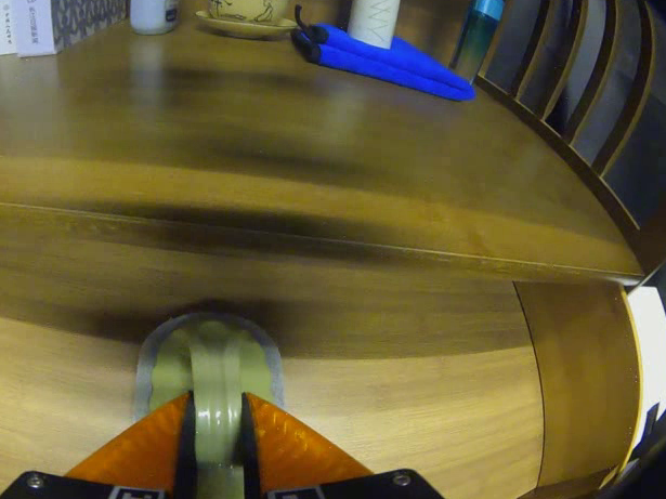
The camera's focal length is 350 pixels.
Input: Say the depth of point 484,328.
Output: The depth is 26.5 cm.
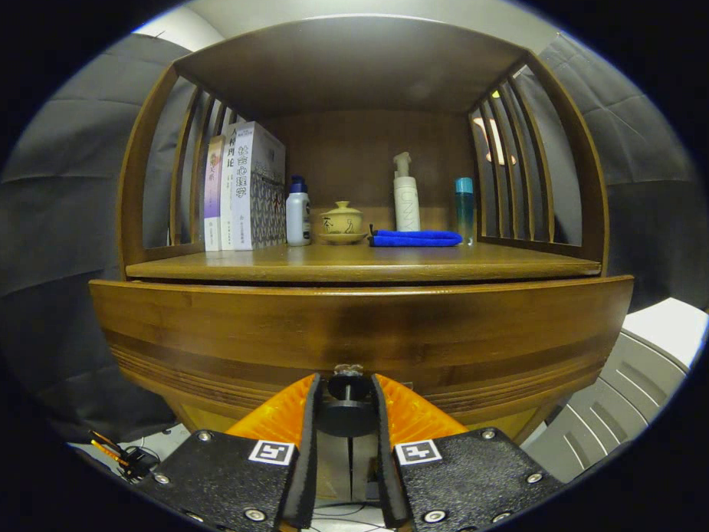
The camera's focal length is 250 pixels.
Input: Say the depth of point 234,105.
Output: The depth is 39.0 cm.
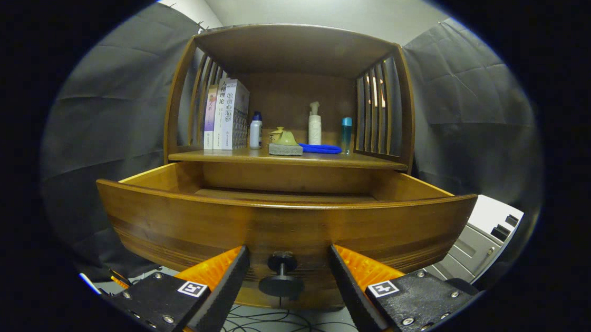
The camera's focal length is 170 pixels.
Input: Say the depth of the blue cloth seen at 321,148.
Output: The depth is 50.6 cm.
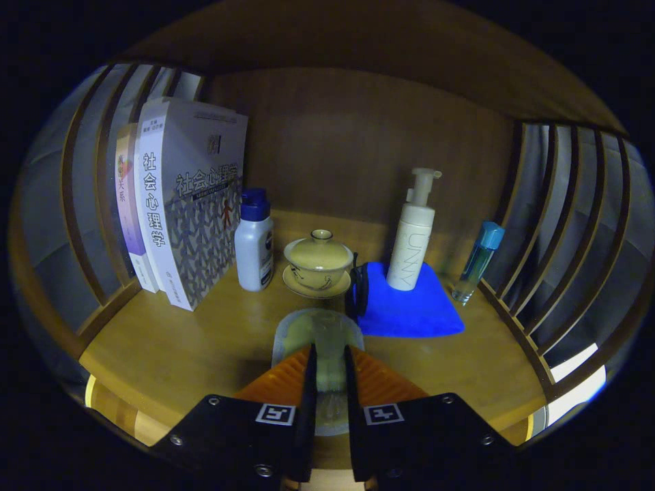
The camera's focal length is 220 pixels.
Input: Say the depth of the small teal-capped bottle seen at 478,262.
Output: The depth is 25.9 cm.
